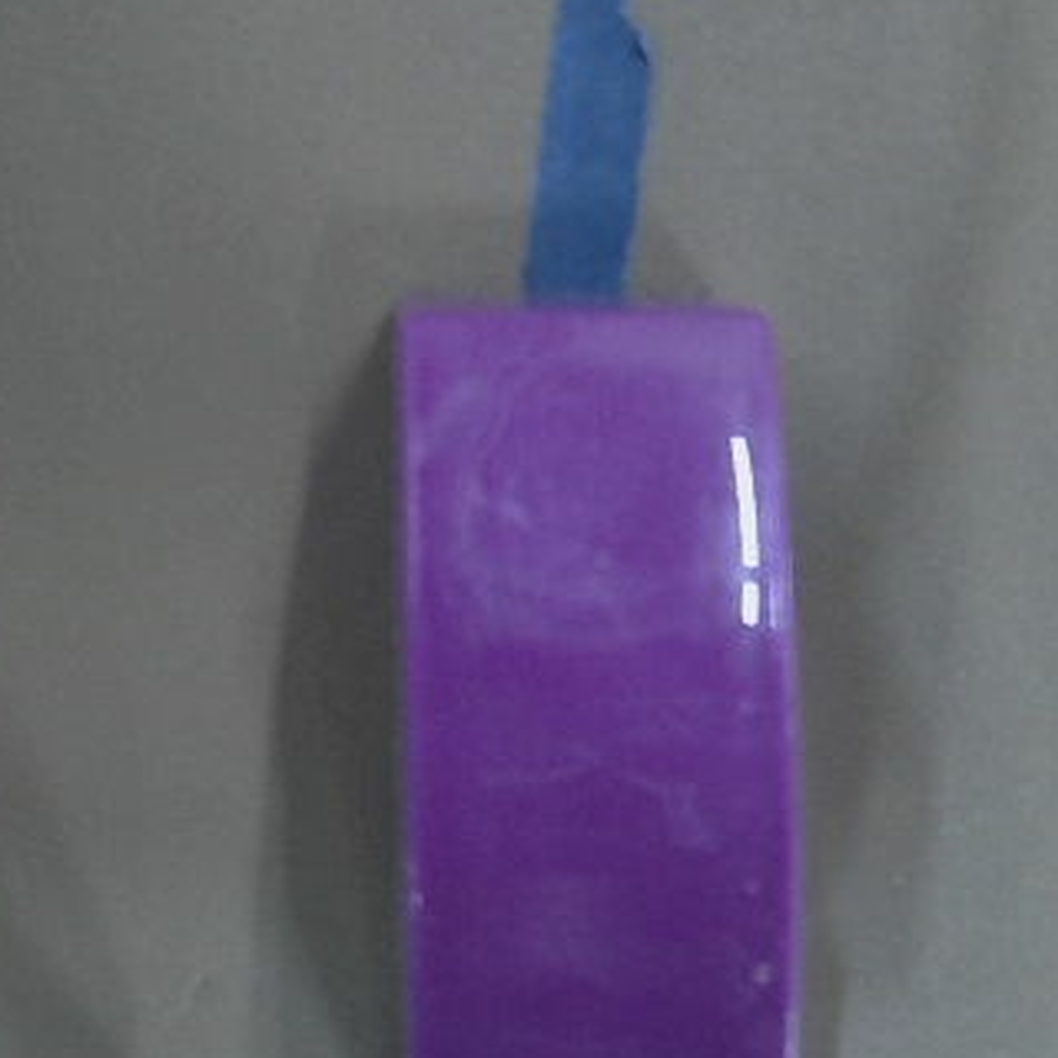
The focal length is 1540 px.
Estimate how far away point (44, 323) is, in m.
0.14
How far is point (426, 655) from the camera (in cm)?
12.1
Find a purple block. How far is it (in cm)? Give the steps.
Position in the image: (601, 605)
Edges: (408, 799), (792, 795)
Apparent span = √((792 − 408)² + (799 − 795)²) = 384 px
Real span ≈ 3.0 cm
Depth = focal length × real span ÷ apparent span = 1540 × 3.0 ÷ 384 = 12.0 cm
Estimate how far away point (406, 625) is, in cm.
12.2
